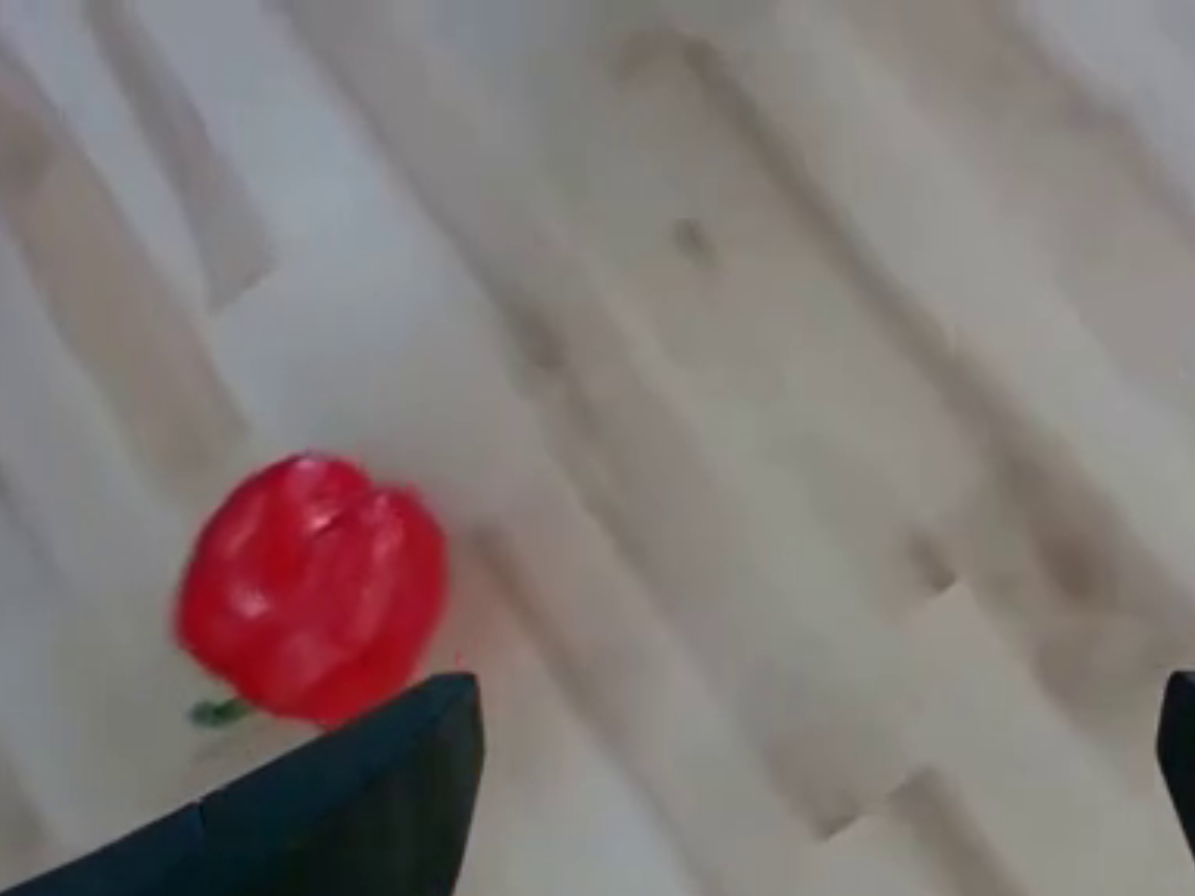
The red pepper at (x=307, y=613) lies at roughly 11.4 in from the camera.
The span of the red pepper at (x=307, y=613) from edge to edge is 2.8 in.
